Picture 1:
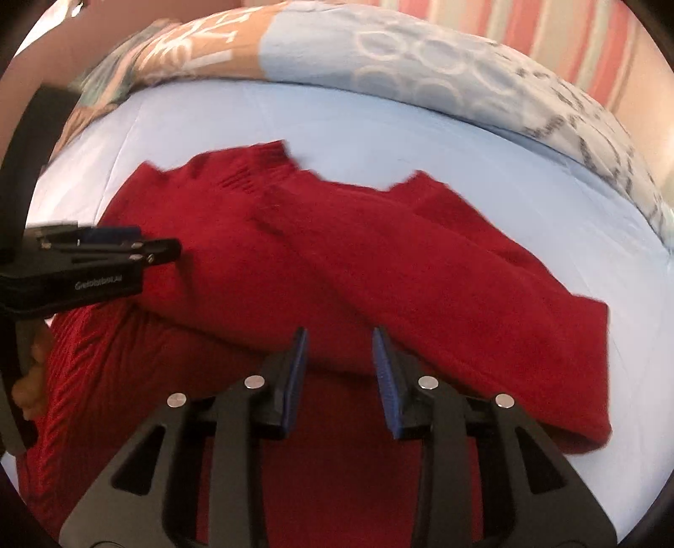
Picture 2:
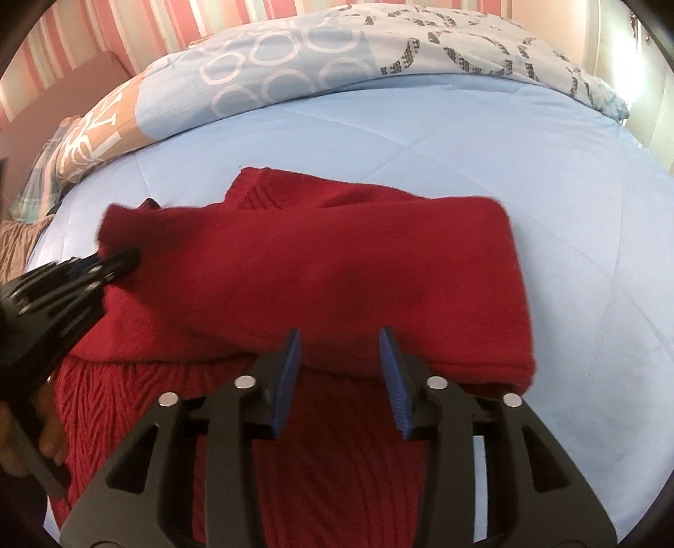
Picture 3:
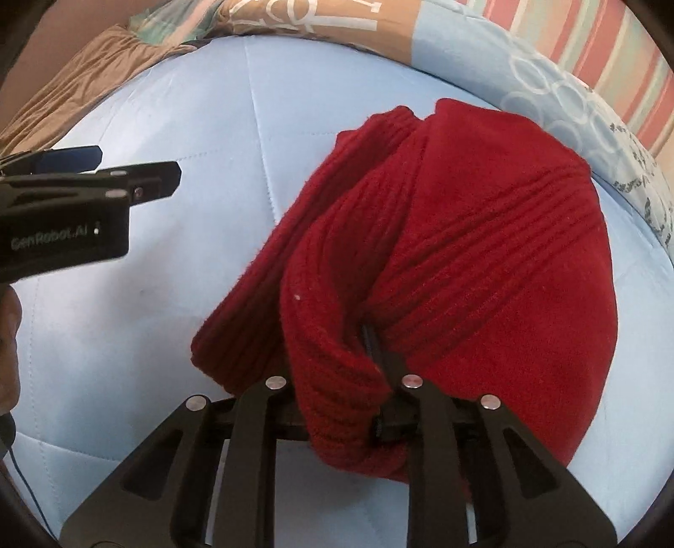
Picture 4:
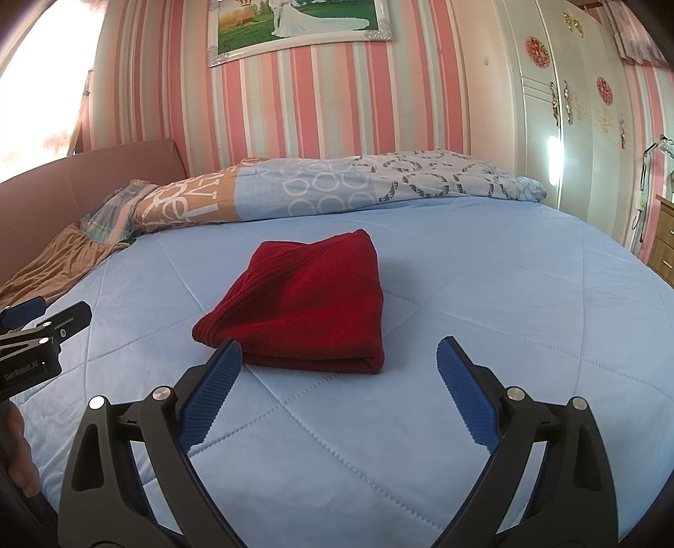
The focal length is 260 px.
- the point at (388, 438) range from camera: 7.4 in
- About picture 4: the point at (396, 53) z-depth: 51.5 in
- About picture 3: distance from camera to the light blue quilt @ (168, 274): 5.6 in
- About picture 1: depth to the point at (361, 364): 5.3 in
